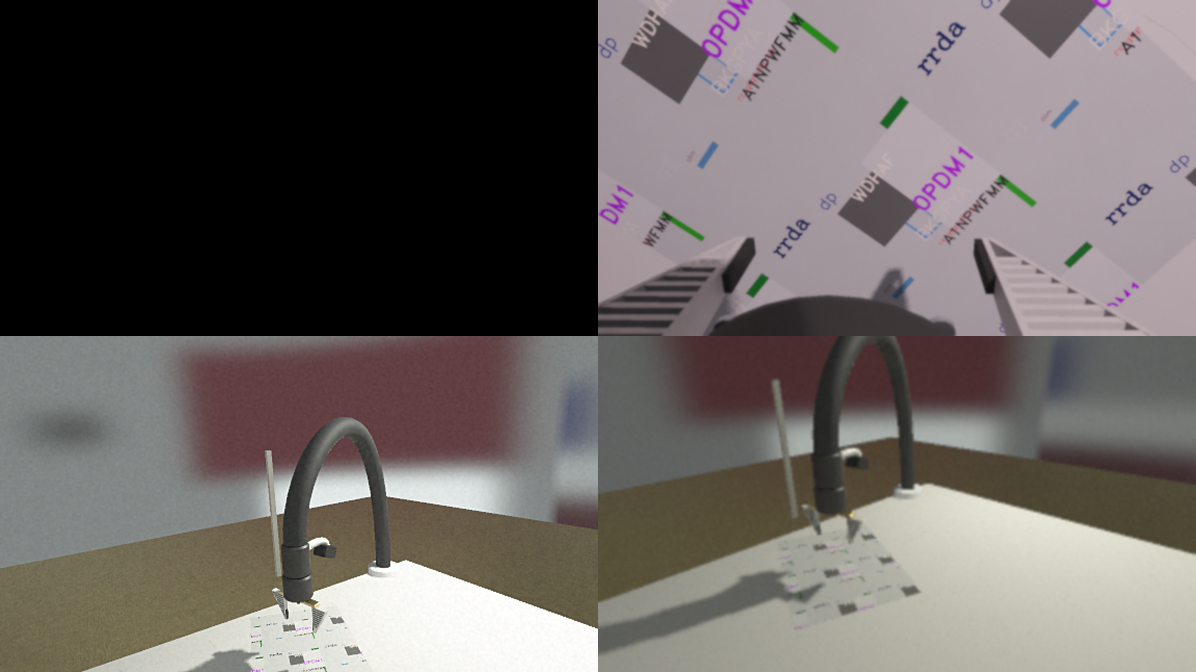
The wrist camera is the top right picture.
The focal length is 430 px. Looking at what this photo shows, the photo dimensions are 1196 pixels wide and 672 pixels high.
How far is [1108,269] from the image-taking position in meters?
0.203

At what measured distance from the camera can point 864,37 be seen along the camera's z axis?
0.171 m

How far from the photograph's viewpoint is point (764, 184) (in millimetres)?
192

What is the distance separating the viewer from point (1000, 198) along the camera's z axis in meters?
0.192

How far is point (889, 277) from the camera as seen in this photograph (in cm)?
20.7

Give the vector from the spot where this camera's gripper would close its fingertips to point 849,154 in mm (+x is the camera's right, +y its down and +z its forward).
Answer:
(-11, -30, 57)

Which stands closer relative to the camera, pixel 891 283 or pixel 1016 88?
pixel 1016 88

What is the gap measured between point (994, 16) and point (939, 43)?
23mm

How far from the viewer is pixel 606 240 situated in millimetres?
203

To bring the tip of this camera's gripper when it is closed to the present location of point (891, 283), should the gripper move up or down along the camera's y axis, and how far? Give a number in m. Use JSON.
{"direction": "down", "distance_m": 0.032}

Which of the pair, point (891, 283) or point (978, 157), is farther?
point (891, 283)

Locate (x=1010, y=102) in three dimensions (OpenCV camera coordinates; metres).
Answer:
(0.047, -0.027, 0.178)

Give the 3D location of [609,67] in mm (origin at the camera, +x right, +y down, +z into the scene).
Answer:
(-119, -42, 176)

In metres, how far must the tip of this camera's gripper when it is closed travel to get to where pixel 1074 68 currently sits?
0.112

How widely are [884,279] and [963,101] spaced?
3.69 inches

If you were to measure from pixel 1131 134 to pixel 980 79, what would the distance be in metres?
0.069

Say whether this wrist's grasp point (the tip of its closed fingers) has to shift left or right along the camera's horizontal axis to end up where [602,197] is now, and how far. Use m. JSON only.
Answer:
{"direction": "left", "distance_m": 0.125}

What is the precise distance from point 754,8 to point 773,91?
33 mm

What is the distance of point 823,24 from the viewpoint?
16.9 cm

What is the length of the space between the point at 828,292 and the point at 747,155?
3.06 inches

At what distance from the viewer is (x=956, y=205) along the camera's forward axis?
0.194 meters

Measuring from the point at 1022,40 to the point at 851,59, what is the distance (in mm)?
69

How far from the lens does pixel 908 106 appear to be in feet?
0.589

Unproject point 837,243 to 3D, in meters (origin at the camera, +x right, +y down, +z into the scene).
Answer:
(-0.028, 0.036, 0.201)

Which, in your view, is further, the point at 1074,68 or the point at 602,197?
the point at 602,197
